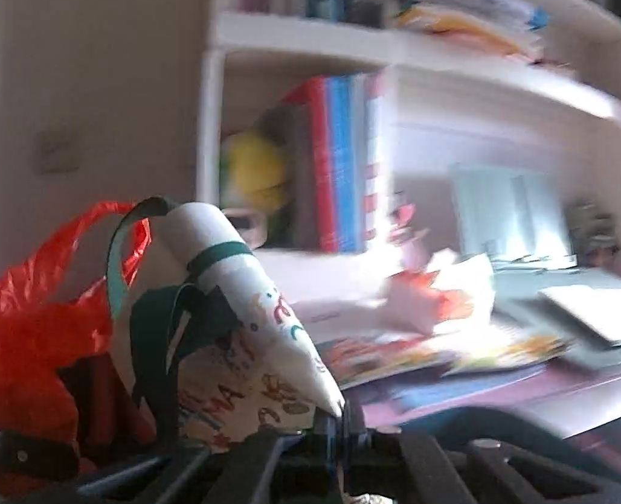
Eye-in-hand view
### I need to know if the crumpled wrapper near (441, 293) is closer than 40 centimeters to the camera. (Y/N)
N

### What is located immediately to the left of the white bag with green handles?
A red plastic bag

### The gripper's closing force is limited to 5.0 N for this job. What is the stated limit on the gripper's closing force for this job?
The gripper's closing force is limited to 5.0 N.

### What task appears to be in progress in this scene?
The gripper appears to be handling or approaching the patterned bag.

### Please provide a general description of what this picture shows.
The picture shows a slightly blurred indoor scene with a white patterned tote bag with green handles, a red plastic bag, a cluttered desk and white shelves holding books or folders, with a dark gripper at the bottom edge.

### Need to know how much deeper the point at (386, 204) is than the desk near (562, 390). Answer in cm.
30.1

